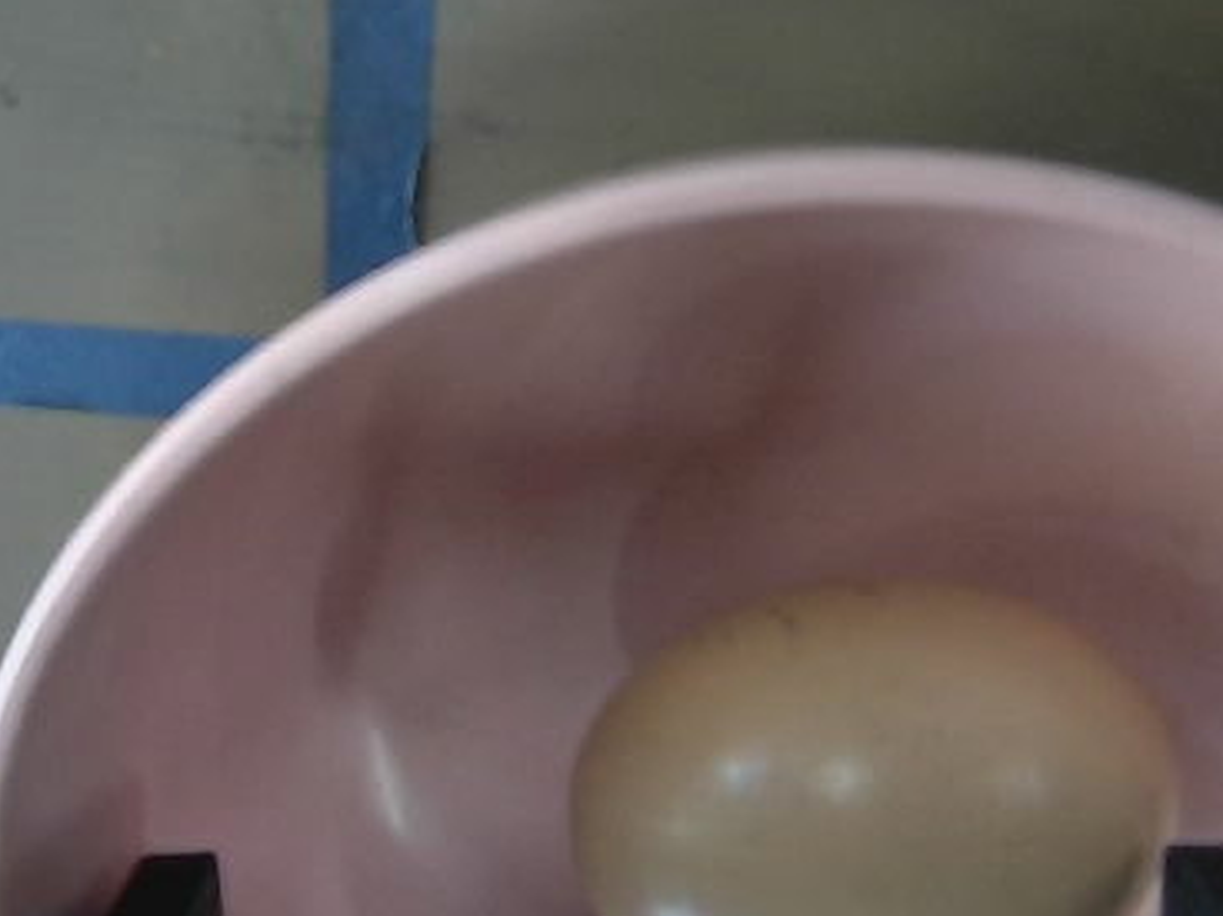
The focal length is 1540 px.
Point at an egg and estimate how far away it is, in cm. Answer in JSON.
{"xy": [868, 811], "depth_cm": 13.1}
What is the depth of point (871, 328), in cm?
13.8
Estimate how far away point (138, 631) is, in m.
0.123
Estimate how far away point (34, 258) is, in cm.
15.9
